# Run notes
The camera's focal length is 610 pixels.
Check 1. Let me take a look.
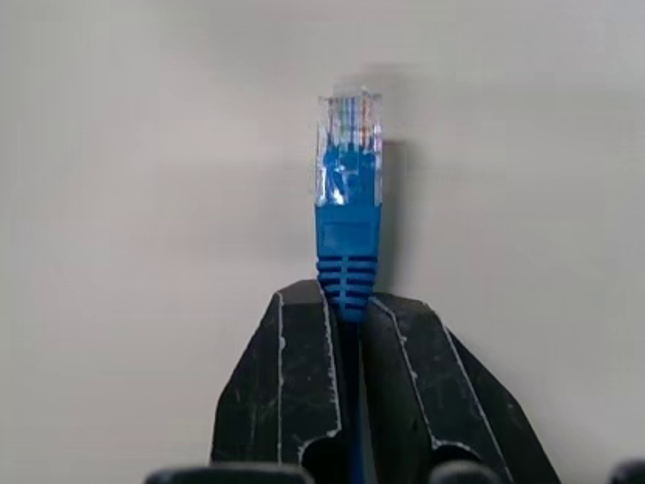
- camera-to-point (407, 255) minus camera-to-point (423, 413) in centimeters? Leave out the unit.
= 3.9
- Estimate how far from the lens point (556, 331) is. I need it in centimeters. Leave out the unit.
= 10.4
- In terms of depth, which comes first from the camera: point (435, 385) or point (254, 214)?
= point (435, 385)
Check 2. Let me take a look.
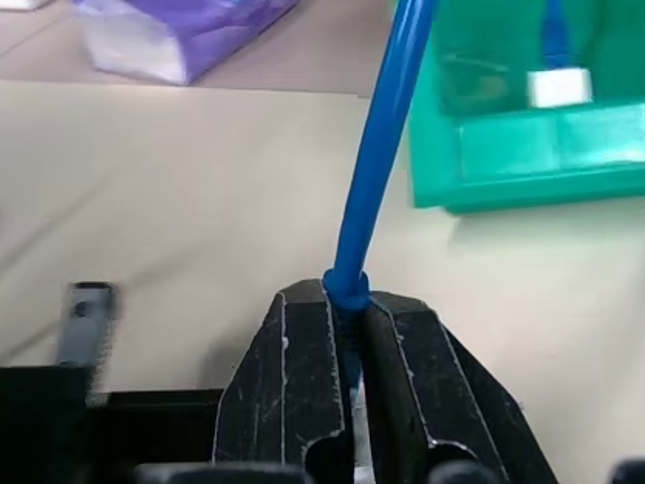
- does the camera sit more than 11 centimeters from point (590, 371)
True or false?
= true
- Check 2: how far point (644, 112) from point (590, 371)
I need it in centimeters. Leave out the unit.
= 8.1
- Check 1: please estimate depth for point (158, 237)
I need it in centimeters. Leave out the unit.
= 11.1
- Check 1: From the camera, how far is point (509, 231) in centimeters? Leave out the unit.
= 11.0
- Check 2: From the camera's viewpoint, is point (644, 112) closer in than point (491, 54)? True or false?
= true
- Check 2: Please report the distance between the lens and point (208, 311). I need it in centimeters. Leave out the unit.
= 22.0
